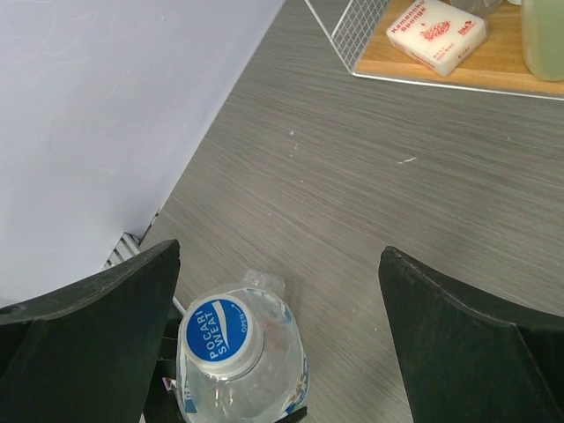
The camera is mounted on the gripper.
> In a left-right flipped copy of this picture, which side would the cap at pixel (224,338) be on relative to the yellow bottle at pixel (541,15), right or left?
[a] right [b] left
a
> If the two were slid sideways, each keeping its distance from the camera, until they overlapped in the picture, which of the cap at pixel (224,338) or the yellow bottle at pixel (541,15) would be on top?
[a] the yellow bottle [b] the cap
b
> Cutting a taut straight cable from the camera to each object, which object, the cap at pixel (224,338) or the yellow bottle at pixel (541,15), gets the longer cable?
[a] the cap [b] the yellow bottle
b
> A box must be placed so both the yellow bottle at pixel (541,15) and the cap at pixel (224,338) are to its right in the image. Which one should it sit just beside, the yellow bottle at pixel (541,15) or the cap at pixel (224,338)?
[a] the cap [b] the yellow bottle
a
